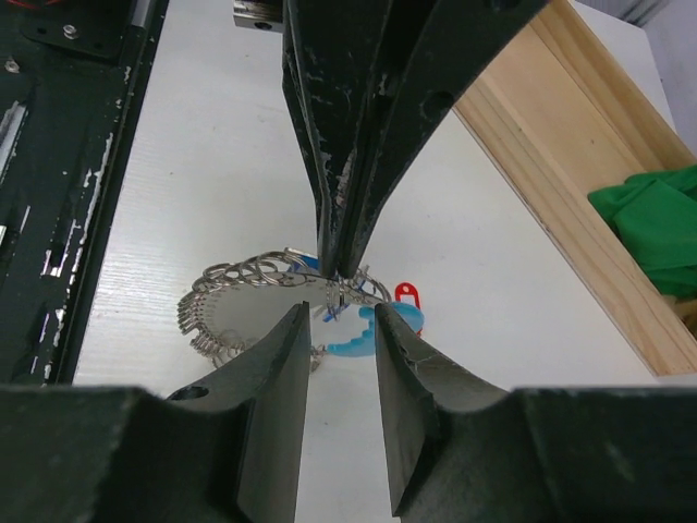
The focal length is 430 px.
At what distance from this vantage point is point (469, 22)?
0.272 feet

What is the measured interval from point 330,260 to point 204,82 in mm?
306

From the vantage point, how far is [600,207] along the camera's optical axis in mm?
478

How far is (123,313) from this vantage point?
0.967 feet

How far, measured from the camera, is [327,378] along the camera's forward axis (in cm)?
32.6

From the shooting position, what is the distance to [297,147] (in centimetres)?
38.9

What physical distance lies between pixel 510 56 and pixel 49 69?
1.644 feet

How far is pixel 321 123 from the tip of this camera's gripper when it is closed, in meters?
0.066

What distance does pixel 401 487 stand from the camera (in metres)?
0.081

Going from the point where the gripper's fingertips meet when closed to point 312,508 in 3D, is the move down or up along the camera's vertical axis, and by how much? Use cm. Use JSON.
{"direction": "down", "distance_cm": 15.3}

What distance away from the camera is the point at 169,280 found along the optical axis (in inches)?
12.29

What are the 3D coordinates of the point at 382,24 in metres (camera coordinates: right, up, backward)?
(0.007, 0.048, -0.085)

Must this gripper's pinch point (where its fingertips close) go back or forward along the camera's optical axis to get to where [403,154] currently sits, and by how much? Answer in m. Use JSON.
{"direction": "back", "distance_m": 0.031}

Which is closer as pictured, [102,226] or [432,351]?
[432,351]

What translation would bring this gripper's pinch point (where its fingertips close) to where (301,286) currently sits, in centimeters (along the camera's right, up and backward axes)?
(-1.8, 0.7, -2.6)

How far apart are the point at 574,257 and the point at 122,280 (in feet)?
1.395

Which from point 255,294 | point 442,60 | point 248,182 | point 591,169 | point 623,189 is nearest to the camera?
point 442,60

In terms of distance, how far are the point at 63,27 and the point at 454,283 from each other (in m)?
0.393

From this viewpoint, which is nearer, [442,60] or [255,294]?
[442,60]

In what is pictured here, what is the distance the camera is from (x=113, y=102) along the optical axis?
0.343 meters

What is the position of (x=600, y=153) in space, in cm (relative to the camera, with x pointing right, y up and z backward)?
(32.0, 13.9, -53.4)

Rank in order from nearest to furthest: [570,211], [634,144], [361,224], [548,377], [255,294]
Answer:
1. [361,224]
2. [255,294]
3. [548,377]
4. [570,211]
5. [634,144]

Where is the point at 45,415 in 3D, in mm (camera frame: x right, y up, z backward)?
(-24, -12, -33)

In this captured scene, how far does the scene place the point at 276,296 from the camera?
0.594ft

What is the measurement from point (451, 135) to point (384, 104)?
15.01 inches

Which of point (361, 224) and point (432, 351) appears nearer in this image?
point (432, 351)

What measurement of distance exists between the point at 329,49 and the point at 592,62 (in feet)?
1.951
